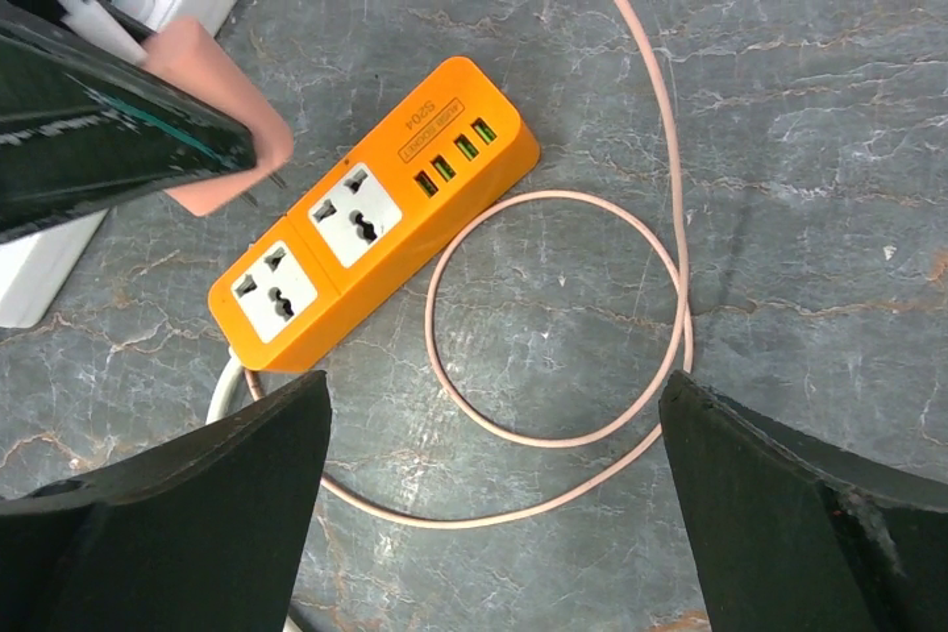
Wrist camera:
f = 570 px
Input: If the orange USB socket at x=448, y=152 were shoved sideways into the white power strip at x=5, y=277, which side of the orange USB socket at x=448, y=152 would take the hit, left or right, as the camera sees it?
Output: Left
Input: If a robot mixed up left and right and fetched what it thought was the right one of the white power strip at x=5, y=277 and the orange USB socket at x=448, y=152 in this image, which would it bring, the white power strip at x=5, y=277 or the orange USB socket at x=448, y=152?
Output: The white power strip
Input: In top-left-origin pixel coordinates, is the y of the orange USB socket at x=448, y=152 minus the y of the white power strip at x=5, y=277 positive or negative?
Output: Negative
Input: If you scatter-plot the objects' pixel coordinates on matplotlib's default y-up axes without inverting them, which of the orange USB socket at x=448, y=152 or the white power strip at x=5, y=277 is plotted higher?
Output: The white power strip
